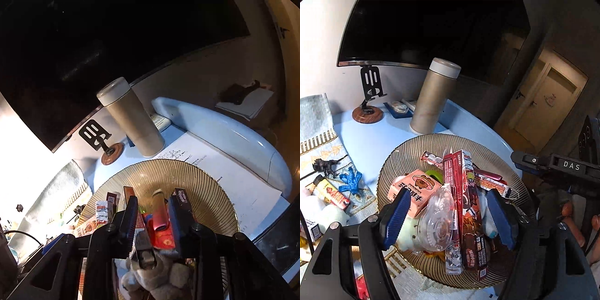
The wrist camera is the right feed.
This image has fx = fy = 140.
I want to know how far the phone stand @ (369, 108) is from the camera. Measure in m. About 0.347 m
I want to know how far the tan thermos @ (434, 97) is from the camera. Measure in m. About 0.313 m
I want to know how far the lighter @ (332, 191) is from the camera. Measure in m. About 0.155 m
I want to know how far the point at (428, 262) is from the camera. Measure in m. About 0.122 m
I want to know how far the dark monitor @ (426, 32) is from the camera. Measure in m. About 0.235 m
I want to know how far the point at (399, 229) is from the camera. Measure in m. About 0.081 m
